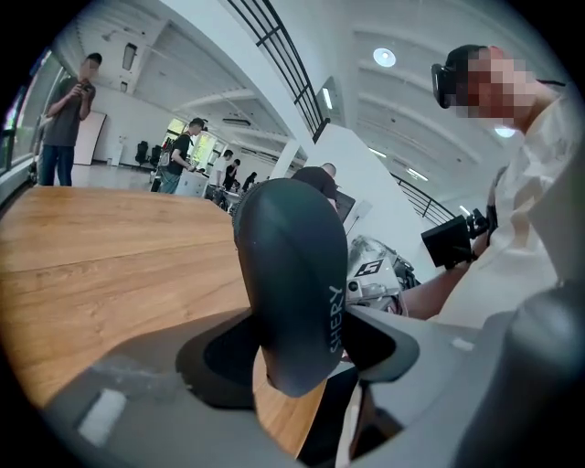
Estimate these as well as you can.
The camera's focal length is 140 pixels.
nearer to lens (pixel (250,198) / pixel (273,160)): pixel (250,198)
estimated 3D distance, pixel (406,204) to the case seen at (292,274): 385 centimeters
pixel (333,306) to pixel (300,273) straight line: 3 centimeters
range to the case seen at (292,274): 7 centimeters
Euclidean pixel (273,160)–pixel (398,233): 404 centimeters
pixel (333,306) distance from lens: 8 centimeters
